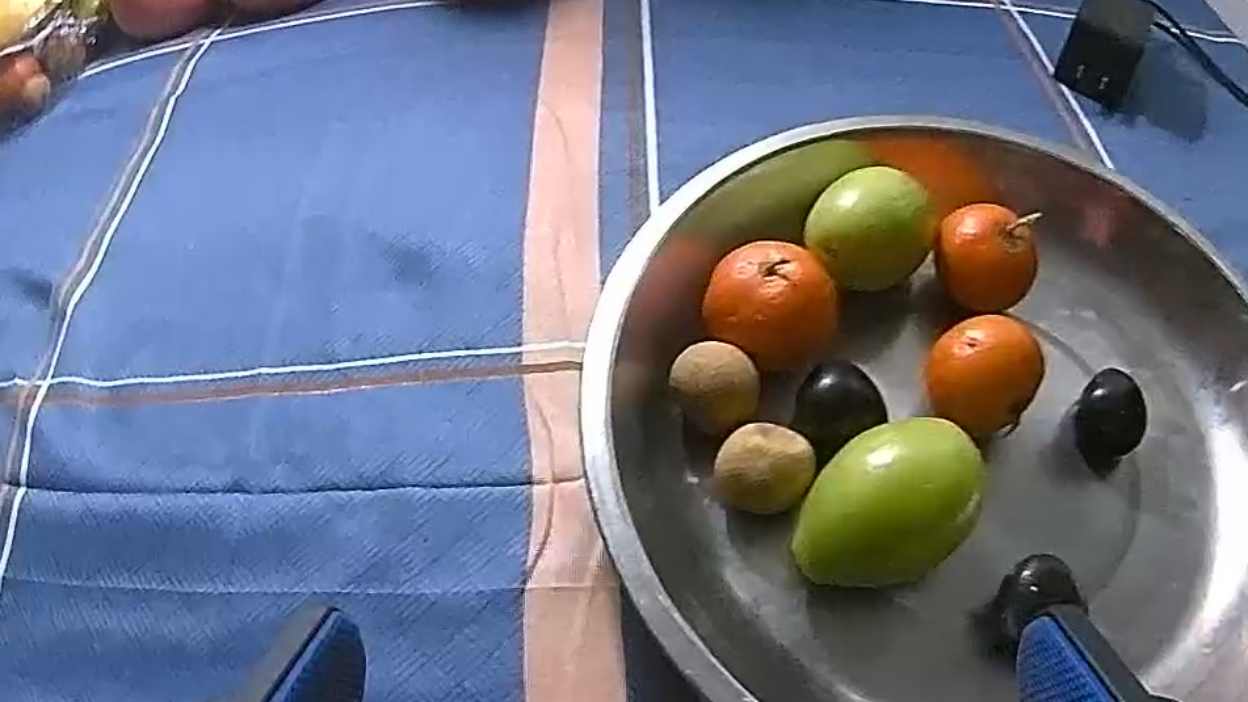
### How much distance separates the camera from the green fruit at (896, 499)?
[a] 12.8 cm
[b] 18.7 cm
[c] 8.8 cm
[b] 18.7 cm

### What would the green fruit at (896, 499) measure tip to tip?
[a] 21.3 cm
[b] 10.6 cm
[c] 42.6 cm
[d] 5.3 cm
[d] 5.3 cm

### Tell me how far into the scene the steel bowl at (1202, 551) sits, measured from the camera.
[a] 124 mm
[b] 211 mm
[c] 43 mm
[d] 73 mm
[b] 211 mm

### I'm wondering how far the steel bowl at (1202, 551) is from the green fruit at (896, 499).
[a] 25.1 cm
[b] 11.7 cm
[b] 11.7 cm

